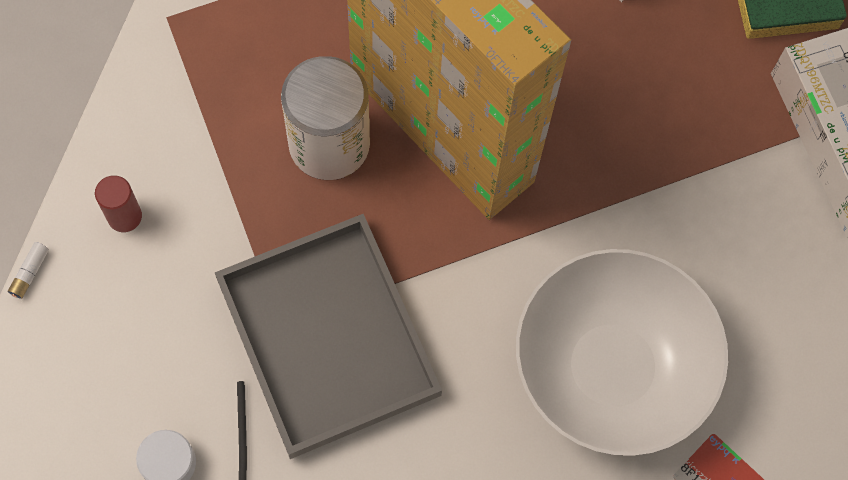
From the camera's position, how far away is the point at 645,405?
127.9 cm

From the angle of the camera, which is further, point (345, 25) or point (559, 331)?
point (345, 25)

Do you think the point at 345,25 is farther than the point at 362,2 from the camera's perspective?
Yes

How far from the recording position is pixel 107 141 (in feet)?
4.439

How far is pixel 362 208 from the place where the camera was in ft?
4.378

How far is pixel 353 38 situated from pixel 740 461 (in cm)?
49.5

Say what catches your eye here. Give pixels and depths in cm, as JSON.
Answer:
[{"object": "can", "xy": [326, 117], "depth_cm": 124.3}, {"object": "battery", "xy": [28, 270], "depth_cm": 129.6}]

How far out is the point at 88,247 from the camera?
1.319m

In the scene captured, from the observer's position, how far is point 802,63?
1.331 m

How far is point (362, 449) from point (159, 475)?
0.563 ft

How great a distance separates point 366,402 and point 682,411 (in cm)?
26.9

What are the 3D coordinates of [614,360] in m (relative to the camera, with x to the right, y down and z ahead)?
(0.166, 0.105, 1.293)

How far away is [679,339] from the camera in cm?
128.9

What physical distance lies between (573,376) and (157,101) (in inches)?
17.97

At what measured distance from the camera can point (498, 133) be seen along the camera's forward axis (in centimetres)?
115.9

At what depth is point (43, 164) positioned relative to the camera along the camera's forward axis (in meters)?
2.091

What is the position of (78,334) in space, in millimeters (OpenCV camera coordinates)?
(-302, 82, 1293)

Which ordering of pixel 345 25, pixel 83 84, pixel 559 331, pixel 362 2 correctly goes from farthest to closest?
pixel 83 84
pixel 345 25
pixel 559 331
pixel 362 2
